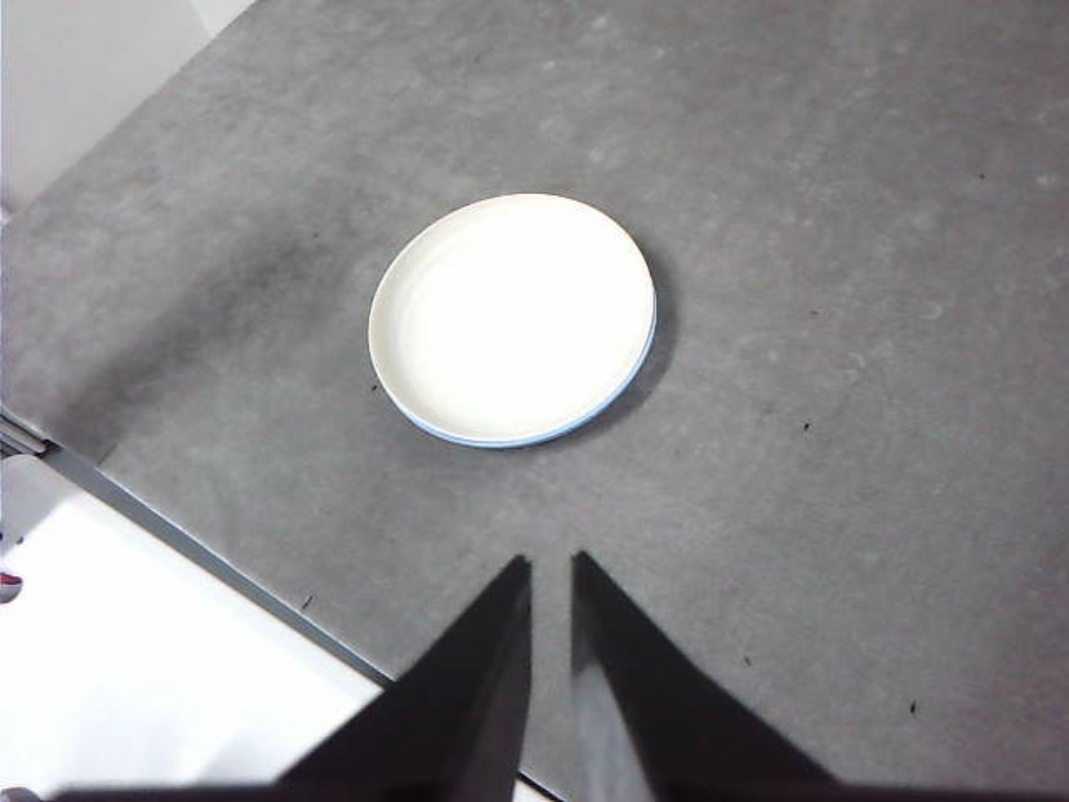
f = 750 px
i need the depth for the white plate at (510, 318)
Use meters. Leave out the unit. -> 0.546
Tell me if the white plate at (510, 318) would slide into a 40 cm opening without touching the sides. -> Yes
